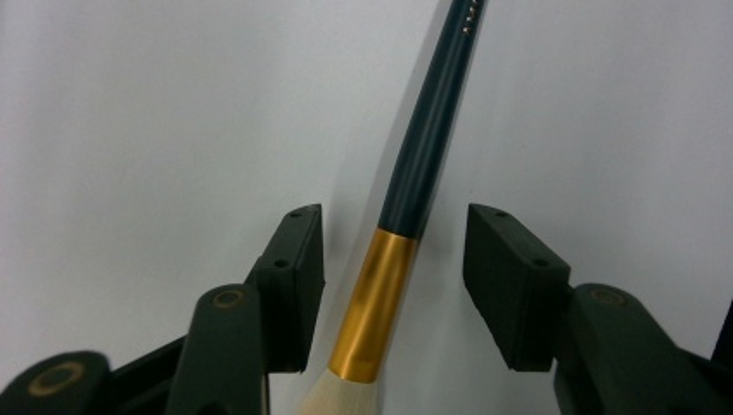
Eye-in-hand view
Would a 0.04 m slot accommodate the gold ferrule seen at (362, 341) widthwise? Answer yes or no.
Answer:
Yes
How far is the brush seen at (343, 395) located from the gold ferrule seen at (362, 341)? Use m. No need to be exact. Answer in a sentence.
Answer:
My estimate is 0.02 m.
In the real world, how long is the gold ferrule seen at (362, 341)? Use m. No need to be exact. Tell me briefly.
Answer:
Roughly 0.04 m.
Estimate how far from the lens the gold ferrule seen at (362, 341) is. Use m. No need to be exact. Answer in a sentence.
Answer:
I'd say 0.11 m.
